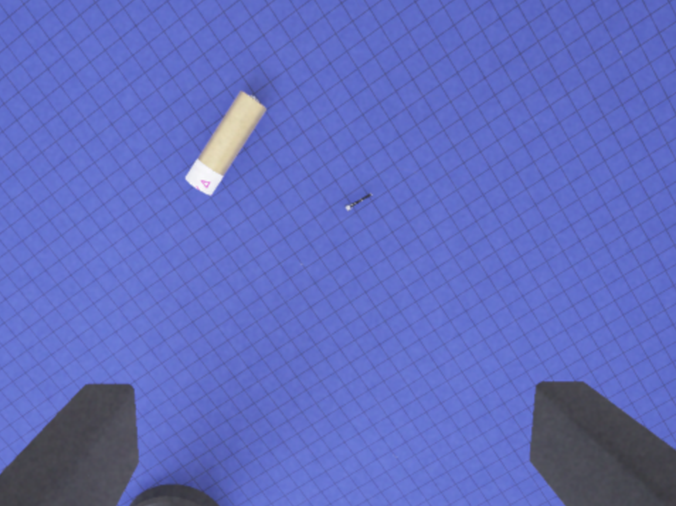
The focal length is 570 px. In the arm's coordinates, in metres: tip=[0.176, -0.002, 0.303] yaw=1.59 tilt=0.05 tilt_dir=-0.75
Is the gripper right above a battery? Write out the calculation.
Battery: pixel (226, 142)
Spot straight below the gripper: (321, 237)
Error right in the image ≈ -0.064 m
Error up in the image ≈ 0.067 m
Image right, in the arm's axes = (cos(yaw), sin(yaw)) = (cos(1.59), sin(1.59)) = (-0.019, 1.000)
Image up, in the arm's axes = (-sin(yaw), cos(yaw)) = (-1.000, -0.019)
Move = error right × image right + error up × image up = -0.064 × (-0.019, 1.000) + 0.067 × (-1.000, -0.019) = (-0.066, -0.065) m
Target = tip + move = (0.176, -0.002) + (-0.066, -0.065) = (0.110, -0.067) m
Distance to move = √((-0.066)² + (-0.065)²) = 0.093 m
Lined up (within 0.02 m)? 0.093 ≥ 0.02, so no
